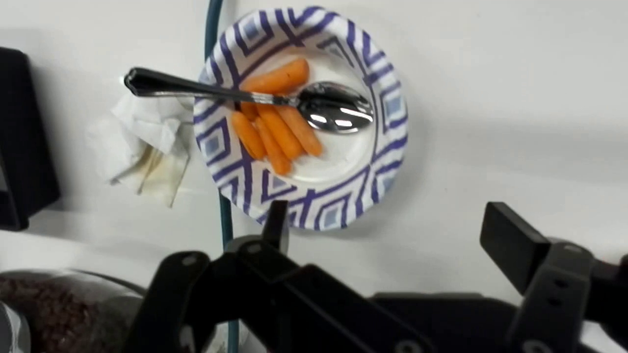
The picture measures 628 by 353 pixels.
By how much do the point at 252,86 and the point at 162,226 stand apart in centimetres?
17.6

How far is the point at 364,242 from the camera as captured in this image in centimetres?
29.2

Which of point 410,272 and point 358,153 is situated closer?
point 358,153

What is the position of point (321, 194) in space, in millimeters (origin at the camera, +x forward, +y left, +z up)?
(266, -4, -13)

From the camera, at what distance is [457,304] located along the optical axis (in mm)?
93

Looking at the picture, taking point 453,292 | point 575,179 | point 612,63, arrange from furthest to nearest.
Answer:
point 453,292 → point 575,179 → point 612,63

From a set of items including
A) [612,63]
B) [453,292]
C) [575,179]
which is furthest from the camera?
[453,292]

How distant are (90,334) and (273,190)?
0.617 feet

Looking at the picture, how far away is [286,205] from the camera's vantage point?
0.153m

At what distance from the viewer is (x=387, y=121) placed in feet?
0.729

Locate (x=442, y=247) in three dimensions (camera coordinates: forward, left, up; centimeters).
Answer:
(27.4, -9.6, -5.3)

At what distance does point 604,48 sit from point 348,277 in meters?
0.234

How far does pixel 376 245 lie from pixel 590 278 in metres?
0.194

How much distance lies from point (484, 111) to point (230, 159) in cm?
17.7

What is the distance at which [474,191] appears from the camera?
25.5 centimetres

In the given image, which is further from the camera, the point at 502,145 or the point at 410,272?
the point at 410,272

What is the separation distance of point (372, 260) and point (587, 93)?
18.4cm

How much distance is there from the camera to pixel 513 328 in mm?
74

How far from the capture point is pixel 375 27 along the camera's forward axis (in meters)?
0.241

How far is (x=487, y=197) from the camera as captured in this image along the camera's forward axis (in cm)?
25.4

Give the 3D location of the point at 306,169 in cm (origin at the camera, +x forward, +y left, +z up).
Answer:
(27.8, 0.7, 0.7)

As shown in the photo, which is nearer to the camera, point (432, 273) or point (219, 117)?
point (219, 117)

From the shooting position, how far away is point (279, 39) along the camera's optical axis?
243mm
